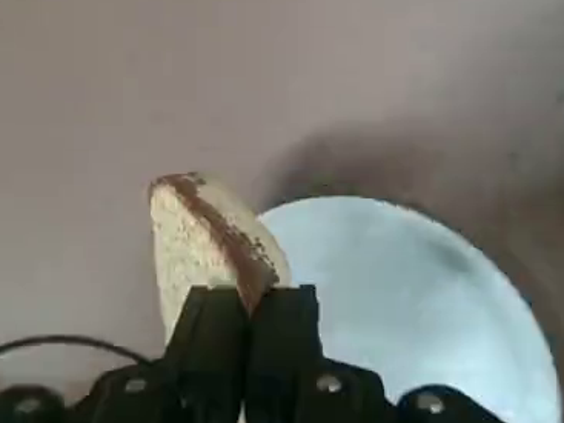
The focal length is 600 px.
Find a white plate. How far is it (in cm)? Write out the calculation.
Position in the image: (417, 309)
Edge pixels: (270, 211), (560, 409)
Size in pixels = √((560 - 270)² + (409 - 211)²) = 351 px
True size ≈ 15.6 cm
Depth = focal length × true size / size in pixels = 600 × 15.6 / 351 = 26.7 cm
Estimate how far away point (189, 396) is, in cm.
10.9
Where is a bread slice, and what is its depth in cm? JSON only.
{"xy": [209, 239], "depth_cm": 15.5}
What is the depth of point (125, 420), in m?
0.092
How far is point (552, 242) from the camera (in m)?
0.261
